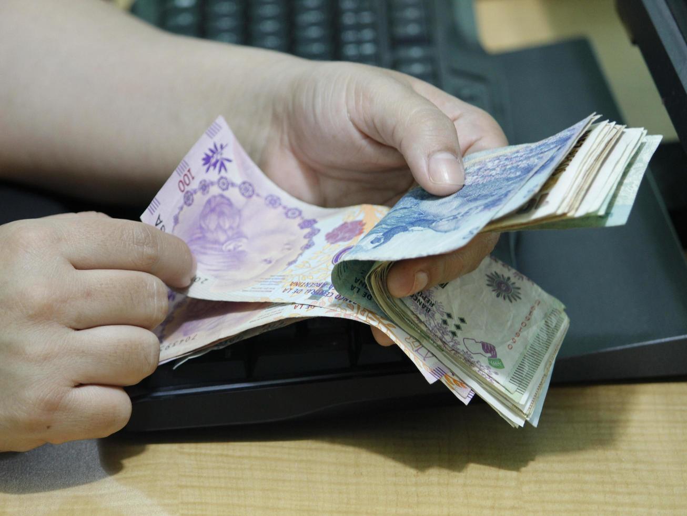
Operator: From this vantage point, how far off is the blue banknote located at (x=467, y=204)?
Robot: Approx. 297 mm.
